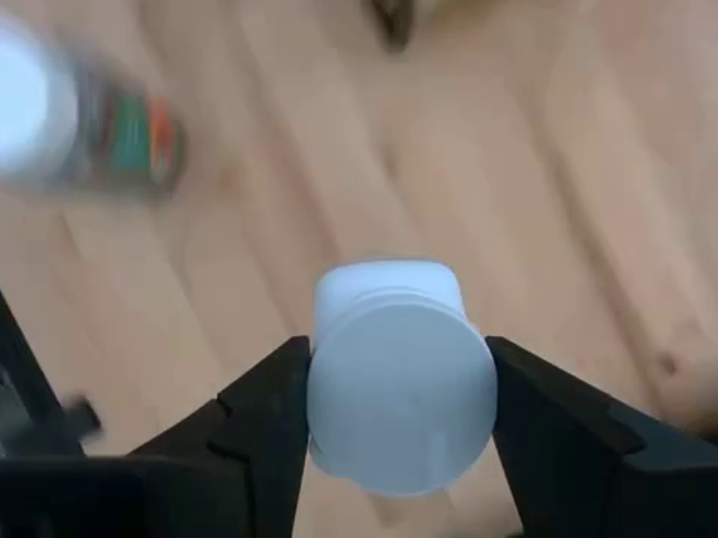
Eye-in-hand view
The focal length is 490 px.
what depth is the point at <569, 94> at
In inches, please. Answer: About 10.9 inches.
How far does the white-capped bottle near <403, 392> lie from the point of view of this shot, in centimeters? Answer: 9.1 centimeters.
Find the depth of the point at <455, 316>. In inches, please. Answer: About 3.6 inches from the camera.
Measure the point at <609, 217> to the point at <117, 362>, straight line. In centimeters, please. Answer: I'd say 30.5 centimeters.
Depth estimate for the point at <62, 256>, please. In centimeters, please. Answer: Roughly 28.8 centimeters from the viewpoint.
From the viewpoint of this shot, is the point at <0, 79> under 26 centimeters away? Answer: yes
